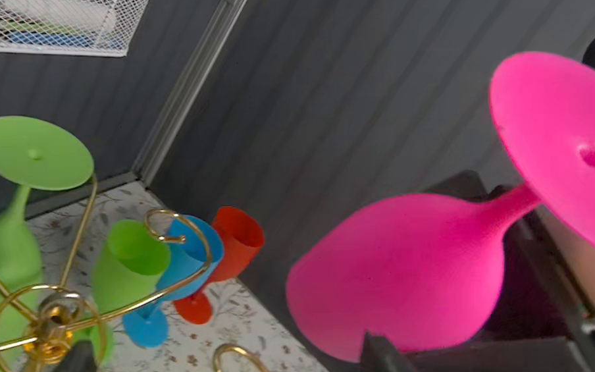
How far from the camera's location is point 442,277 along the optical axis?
0.207 metres

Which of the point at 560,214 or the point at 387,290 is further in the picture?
the point at 387,290

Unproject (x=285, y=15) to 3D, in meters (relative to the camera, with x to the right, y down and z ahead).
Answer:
(-0.025, -0.302, 0.807)

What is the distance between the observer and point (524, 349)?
0.774ft

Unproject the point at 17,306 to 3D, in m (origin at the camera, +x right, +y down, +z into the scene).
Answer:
(-0.147, 0.059, 0.224)

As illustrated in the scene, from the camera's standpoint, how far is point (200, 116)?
35.91 inches

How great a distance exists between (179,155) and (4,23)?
0.623m

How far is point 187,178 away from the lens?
3.136ft

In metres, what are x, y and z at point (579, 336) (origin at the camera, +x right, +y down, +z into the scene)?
(0.125, 0.061, 0.238)

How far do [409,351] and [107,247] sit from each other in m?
0.380

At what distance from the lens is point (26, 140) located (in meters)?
0.277

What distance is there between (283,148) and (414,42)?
295 millimetres

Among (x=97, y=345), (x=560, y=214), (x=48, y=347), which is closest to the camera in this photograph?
(x=560, y=214)

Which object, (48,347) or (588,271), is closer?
(48,347)

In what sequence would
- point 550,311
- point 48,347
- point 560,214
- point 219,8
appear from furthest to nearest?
point 219,8
point 550,311
point 48,347
point 560,214

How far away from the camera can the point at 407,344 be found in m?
0.230

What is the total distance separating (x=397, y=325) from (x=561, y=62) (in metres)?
0.125

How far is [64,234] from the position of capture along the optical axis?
27.29 inches

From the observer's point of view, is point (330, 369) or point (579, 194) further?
point (330, 369)

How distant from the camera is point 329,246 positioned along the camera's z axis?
0.250 meters

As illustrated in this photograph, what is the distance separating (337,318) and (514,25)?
24.46 inches

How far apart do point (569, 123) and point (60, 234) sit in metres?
0.712

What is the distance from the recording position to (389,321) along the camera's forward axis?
227mm
